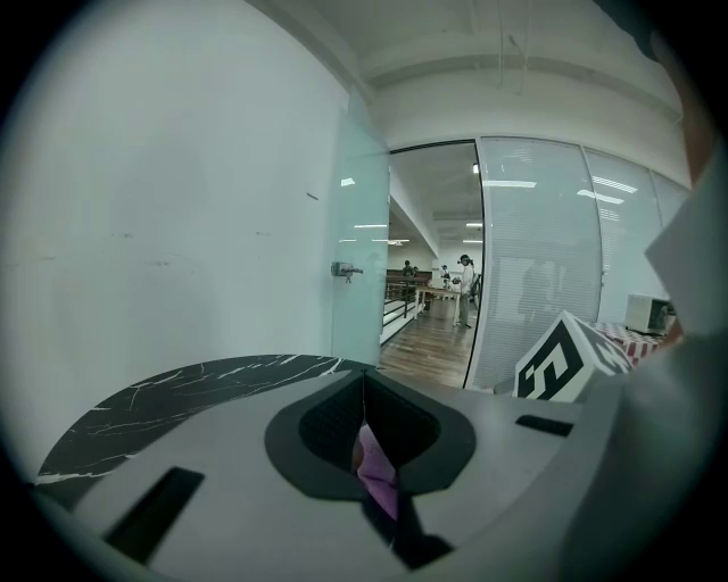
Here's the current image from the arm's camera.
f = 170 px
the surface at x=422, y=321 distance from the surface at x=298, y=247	141.2 inches
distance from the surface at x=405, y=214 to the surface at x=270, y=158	101.9 inches
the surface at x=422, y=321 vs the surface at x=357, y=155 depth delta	105.7 inches
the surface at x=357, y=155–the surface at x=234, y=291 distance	50.8 inches
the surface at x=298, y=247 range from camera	33.0 inches
